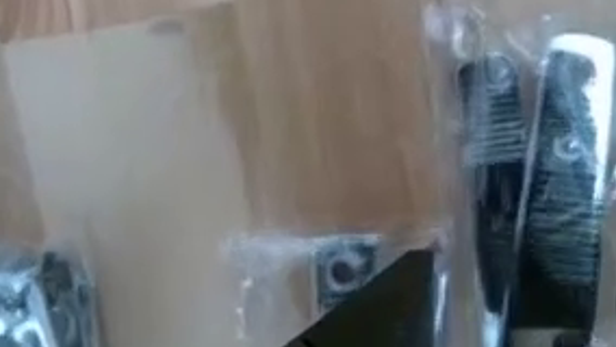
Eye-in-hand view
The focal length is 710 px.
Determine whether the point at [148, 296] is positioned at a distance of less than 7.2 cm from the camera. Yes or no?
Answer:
no
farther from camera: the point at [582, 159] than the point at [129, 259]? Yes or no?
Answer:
no
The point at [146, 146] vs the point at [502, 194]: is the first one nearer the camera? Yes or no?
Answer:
no
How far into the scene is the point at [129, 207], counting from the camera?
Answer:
13.4 cm
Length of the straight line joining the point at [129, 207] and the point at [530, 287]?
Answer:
7.2 cm
